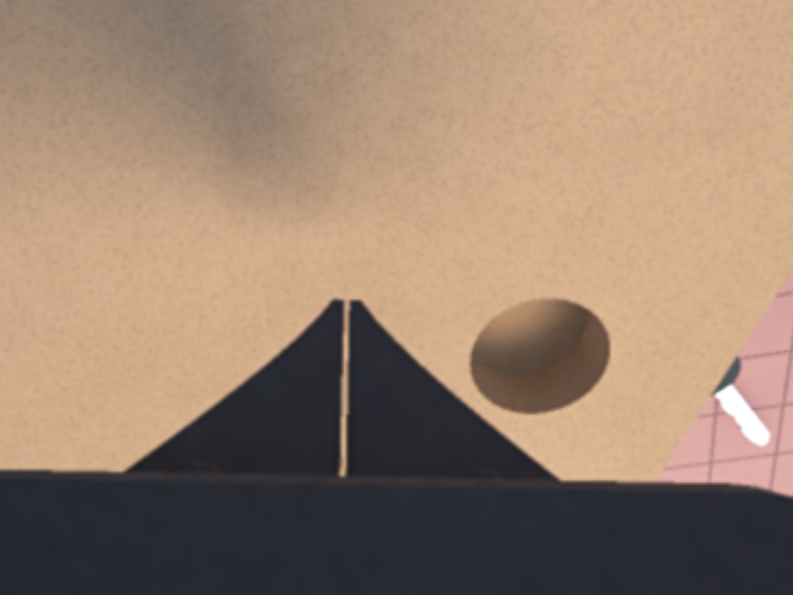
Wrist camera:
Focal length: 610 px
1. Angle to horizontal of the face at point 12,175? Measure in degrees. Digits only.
0
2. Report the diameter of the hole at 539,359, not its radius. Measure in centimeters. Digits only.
4
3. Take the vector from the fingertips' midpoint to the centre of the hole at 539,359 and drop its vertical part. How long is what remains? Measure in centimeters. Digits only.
6
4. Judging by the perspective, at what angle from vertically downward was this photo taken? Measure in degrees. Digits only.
30
